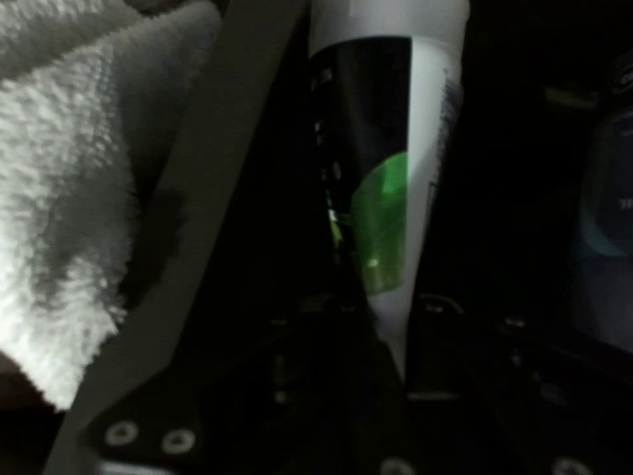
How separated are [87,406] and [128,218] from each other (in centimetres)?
4.5

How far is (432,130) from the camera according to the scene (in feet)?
0.482

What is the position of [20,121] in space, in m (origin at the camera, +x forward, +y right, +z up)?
(0.101, -0.065, 0.025)

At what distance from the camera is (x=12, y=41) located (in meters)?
0.110

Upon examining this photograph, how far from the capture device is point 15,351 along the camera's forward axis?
0.108 metres

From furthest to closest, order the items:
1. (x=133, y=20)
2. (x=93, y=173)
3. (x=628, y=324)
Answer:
1. (x=628, y=324)
2. (x=133, y=20)
3. (x=93, y=173)

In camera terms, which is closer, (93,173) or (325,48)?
(93,173)

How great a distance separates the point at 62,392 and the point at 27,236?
0.126ft

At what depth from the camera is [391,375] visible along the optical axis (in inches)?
3.74

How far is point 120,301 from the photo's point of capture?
4.28 inches

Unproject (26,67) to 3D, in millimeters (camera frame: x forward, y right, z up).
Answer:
(110, -69, 40)

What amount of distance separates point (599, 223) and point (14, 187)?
18.1cm

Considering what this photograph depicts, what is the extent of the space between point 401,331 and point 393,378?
50 millimetres

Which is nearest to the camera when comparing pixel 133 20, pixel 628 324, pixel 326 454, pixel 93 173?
pixel 326 454

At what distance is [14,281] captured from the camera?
99mm

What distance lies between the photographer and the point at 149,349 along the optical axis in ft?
0.360

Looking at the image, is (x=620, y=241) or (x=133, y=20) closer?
(x=133, y=20)

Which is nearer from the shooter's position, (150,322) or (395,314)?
(150,322)

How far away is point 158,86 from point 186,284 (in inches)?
2.16

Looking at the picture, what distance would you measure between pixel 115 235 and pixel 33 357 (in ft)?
0.107

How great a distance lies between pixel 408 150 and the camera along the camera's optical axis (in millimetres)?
145

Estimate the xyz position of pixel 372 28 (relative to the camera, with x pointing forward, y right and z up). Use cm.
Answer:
(14.5, 1.6, 6.2)

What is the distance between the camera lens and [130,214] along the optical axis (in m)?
0.119
